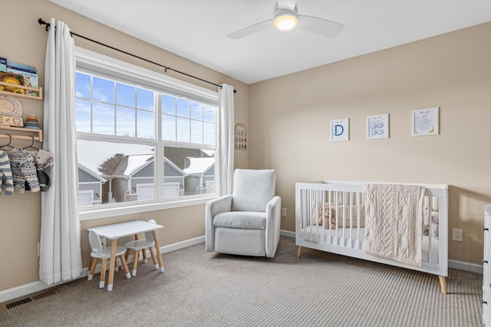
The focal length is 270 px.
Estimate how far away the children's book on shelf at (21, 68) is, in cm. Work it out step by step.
Endpoints: (6, 65), (36, 72)
Real size ≈ 23.3 cm
Size in pixels = √((36 − 6)² + (72 − 65)²) = 31 px
Depth = focal length × real size / size in pixels = 270 × 23.3 / 31 = 202.9 cm
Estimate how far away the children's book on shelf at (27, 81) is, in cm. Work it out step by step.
Endpoints: (12, 63), (38, 96)
Real size ≈ 32.5 cm
Size in pixels = √((38 − 12)² + (96 − 63)²) = 42 px
Depth = focal length × real size / size in pixels = 270 × 32.5 / 42 = 208.9 cm
